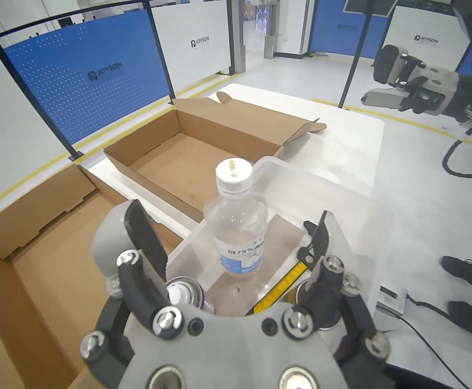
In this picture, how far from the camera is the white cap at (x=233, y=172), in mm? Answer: 150 mm
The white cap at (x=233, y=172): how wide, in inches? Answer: 1.2 in
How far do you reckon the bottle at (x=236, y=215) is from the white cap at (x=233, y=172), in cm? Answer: 4.1 cm
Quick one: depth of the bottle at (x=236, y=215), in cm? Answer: 16.5 cm
